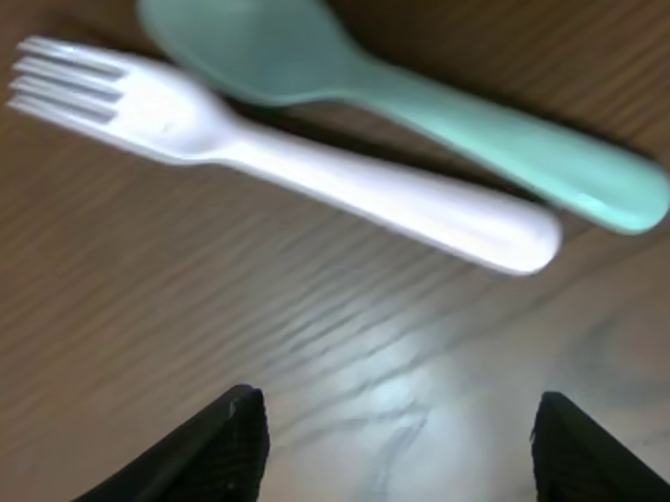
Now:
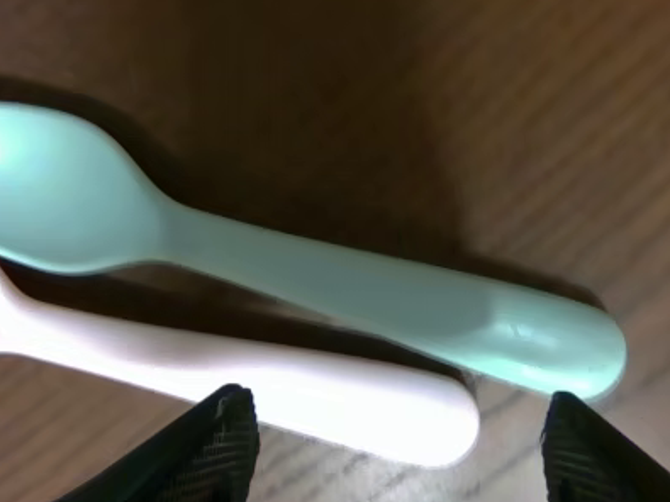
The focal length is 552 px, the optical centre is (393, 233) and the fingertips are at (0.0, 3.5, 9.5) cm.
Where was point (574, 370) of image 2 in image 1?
[633, 208]
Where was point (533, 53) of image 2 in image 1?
out of view
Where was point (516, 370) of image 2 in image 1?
[592, 204]
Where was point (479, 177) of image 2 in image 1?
[582, 55]
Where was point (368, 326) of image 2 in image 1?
[489, 162]
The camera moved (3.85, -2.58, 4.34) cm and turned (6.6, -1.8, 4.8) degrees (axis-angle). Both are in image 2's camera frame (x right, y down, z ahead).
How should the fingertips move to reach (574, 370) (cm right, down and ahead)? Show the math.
Match in image 1: (633, 208)
Lens distortion: small
With the camera's turn undone = (633, 208) rotated by (-6.6, 1.8, -4.8) degrees = (653, 251)
Shift in y = 251 - 370 = -119 px
Pixels from centre = 251 - 233 = 18 px
Depth = (focal length * move down - pixels from centre * move ahead) / shift = (552 * (-2.58) - 18 * 4.34) / (-119) = (-1424.16 - 78.12) / (-119) = -1502.28 / (-119) = 12.6 cm
Right of the camera = (x - centre x) * depth / focal length = (574 - 393) * 12.6 / 552 = 4.1 cm
Down from the camera = (y - centre y) * depth / focal length = (370 - 233) * 12.6 / 552 = 3.1 cm
Offset = (right, down, depth) - fingertips = (4.1, 3.1, 12.6) - (0.0, 3.5, 9.5) = (4.1, -0.4, 3.1) cm
Between the fingers? no
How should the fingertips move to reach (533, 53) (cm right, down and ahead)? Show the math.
Match in image 1: out of view, so can't triangulate
Depth: about 11.8 cm
Right of the camera = (x - centre x) * depth / focal length = (533 - 393) * 11.8 / 552 = 3.0 cm
Down from the camera = (y - centre y) * depth / focal length = (53 - 233) * 11.8 / 552 = -3.8 cm
Offset = (right, down, depth) - fingertips = (3.0, -3.8, 11.8) - (0.0, 3.5, 9.5) = (3.0, -7.3, 2.3) cm
Between the fingers? no
